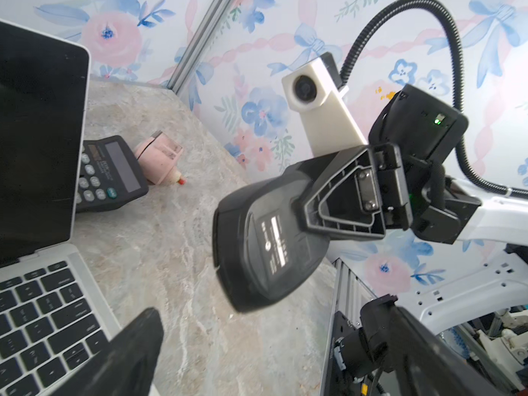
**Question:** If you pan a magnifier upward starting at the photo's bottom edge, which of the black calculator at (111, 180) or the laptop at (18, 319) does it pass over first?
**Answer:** the laptop

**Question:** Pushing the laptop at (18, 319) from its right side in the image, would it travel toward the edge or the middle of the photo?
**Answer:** the edge

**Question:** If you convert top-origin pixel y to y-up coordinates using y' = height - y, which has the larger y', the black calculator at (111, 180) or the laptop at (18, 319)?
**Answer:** the black calculator

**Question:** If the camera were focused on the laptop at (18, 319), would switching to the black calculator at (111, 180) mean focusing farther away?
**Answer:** yes

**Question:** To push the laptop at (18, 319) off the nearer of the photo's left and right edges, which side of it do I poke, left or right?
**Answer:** right

